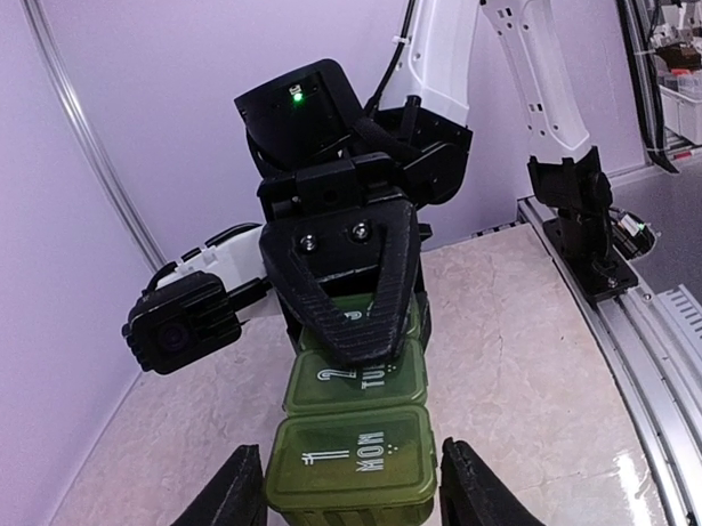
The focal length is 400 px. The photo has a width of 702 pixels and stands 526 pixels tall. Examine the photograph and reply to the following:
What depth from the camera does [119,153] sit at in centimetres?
71.2

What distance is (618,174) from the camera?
0.599m

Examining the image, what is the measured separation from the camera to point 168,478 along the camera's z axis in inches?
16.05

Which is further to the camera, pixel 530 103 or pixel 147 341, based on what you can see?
pixel 530 103

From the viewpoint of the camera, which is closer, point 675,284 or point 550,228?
point 675,284

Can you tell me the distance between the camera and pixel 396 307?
12.4 centimetres

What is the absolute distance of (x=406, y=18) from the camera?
0.874 feet

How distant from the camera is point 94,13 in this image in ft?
1.848

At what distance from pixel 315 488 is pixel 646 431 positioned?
31.6 centimetres

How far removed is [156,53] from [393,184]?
0.653m

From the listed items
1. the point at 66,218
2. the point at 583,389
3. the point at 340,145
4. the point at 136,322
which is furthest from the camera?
the point at 66,218

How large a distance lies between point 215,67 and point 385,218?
1.983 ft

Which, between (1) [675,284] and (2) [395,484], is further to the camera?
(1) [675,284]

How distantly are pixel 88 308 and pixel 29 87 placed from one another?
448 millimetres

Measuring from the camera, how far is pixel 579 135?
14.57 inches

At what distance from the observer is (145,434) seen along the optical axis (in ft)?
1.635

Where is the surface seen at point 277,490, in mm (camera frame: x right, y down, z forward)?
(-17, 52, 81)

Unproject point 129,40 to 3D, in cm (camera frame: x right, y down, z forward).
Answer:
(-41.2, -41.5, 59.3)

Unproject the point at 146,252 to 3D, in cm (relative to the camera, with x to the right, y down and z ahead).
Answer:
(-44.1, -2.2, 79.6)

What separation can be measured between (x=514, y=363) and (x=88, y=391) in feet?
2.141

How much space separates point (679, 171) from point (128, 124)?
3.376 feet

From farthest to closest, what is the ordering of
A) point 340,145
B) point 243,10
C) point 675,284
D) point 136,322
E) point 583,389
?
point 243,10, point 675,284, point 583,389, point 340,145, point 136,322

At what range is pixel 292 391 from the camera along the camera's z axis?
108mm
